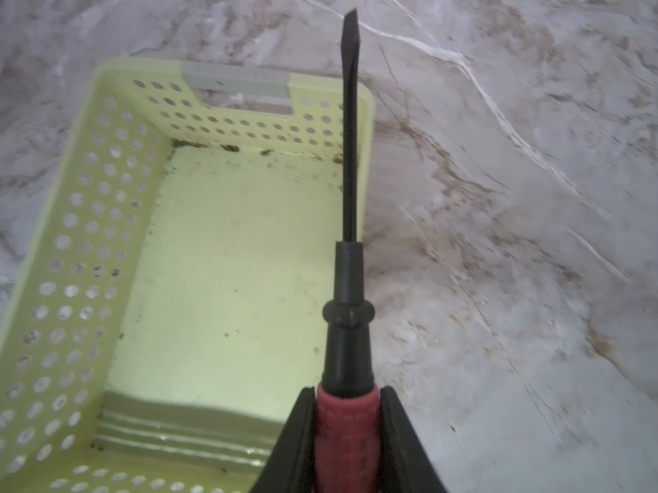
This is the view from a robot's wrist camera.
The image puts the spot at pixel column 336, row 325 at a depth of 8.1 cm.
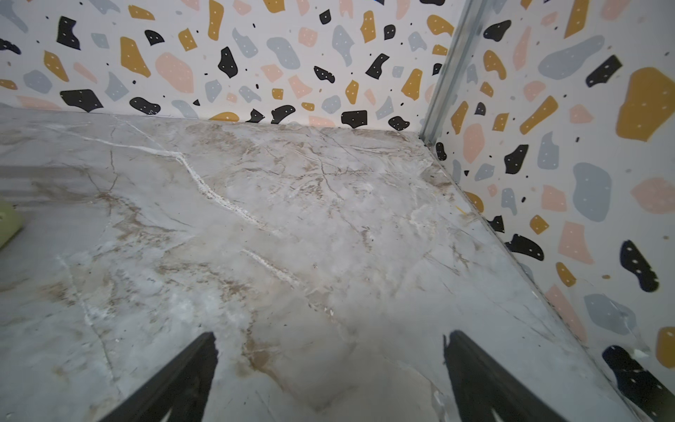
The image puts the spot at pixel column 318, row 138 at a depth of 42.5 cm.
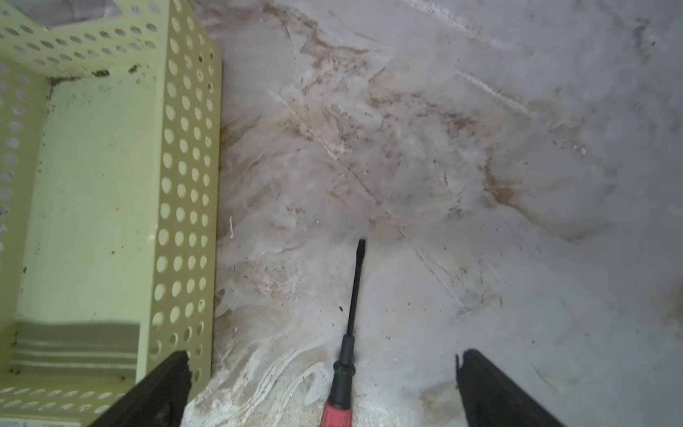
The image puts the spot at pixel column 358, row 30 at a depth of 24.1 cm.
